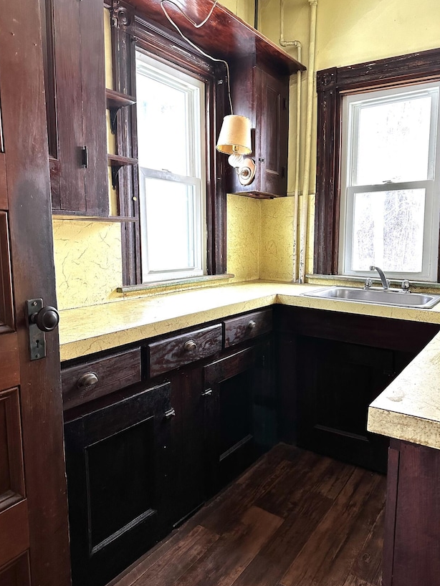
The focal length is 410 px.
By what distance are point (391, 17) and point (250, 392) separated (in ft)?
7.67

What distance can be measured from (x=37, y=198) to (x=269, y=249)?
2229mm

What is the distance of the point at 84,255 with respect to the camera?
188 cm

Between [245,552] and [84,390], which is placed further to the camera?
[245,552]

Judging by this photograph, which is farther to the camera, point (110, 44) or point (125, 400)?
point (110, 44)

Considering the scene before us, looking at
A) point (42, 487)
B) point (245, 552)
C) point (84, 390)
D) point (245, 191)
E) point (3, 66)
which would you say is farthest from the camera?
point (245, 191)

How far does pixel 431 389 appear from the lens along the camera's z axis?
2.75 feet

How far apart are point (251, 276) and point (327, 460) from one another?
1.34 metres

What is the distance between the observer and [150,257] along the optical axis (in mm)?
2279

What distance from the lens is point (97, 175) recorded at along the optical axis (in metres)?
1.50

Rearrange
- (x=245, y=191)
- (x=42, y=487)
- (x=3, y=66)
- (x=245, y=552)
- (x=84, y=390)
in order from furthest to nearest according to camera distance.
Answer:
(x=245, y=191) → (x=245, y=552) → (x=84, y=390) → (x=42, y=487) → (x=3, y=66)

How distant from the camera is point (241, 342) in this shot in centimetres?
207

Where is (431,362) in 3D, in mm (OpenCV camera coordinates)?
(529, 173, 1026)

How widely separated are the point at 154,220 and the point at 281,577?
5.77 ft

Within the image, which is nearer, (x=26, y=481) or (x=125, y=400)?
(x=26, y=481)

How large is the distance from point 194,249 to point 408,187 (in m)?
1.37

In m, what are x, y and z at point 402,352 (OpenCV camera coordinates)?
(0.88, 0.28, 1.97)

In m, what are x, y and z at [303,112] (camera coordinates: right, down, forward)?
(0.57, -1.23, 2.79)

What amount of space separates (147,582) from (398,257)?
217 centimetres

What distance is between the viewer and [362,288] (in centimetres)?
259

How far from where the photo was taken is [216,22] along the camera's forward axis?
2.12m

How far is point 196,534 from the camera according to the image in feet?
5.73

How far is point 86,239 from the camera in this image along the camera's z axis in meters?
1.88
